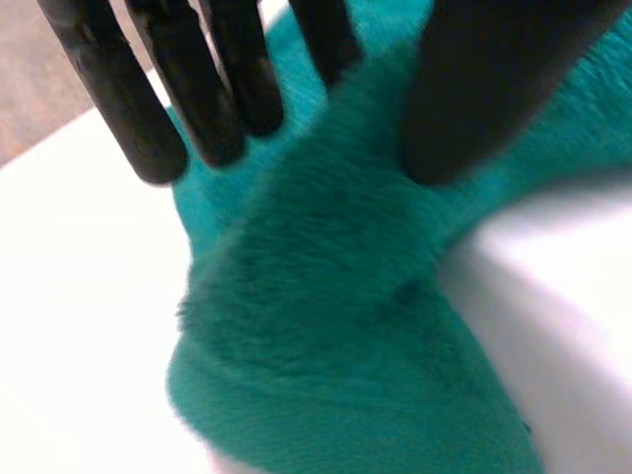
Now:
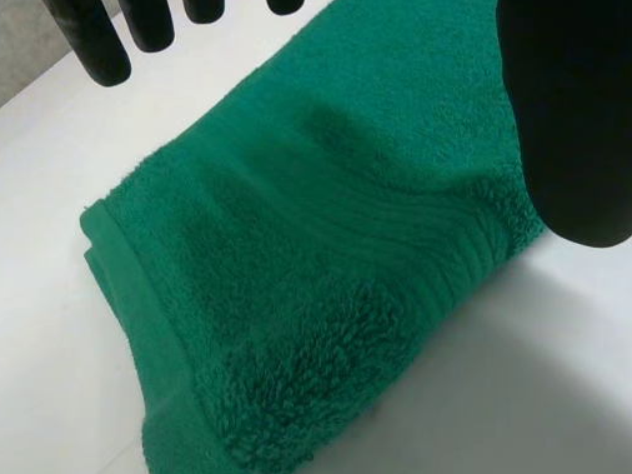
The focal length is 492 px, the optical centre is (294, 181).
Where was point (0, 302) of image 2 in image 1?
[59, 279]
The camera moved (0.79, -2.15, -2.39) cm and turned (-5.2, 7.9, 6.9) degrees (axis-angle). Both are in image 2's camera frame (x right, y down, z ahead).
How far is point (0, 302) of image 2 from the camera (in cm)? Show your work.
Same point in image 1: (59, 279)
Lens distortion: small
Corrected for the turn = (59, 279) rotated by (5.2, -7.9, -6.9) degrees = (-13, 272)
Parallax in y = 272 - 302 = -30 px
Pixels from centre = 272 - 181 = 91 px
Depth = (focal length * move down - pixels from centre * move ahead) / parallax = (492 * (-2.15) - 91 * (-2.39)) / (-30) = (-1057.8 - (-217.49)) / (-30) = -840.31 / (-30) = 28.0 cm
